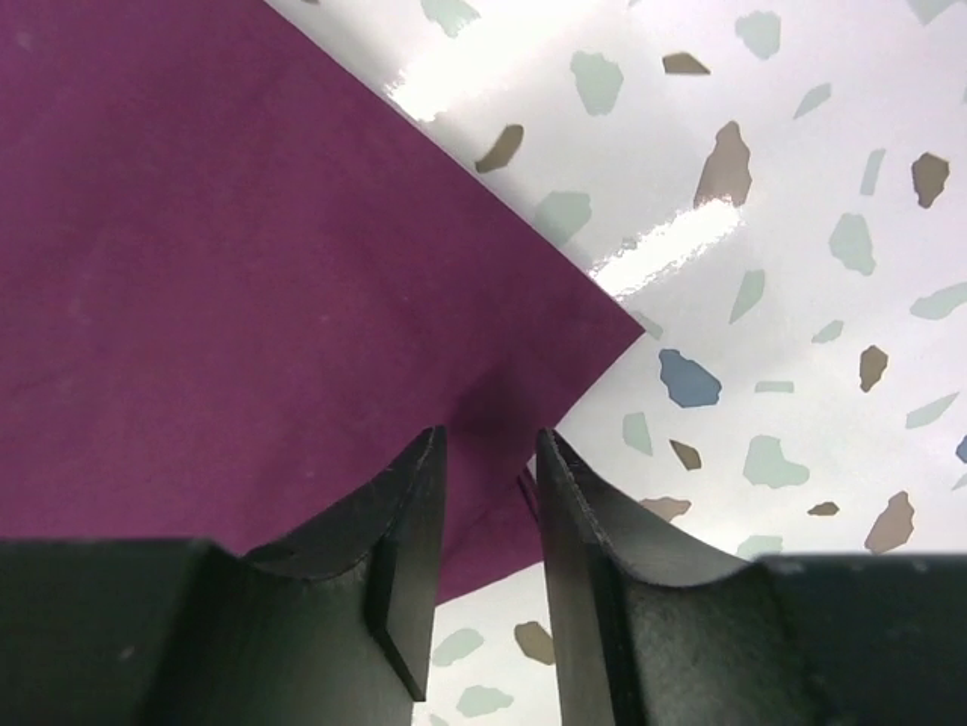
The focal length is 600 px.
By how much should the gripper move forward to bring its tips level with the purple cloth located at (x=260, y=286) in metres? Approximately 0.030 metres.
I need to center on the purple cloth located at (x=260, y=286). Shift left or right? The purple cloth located at (x=260, y=286)? left.
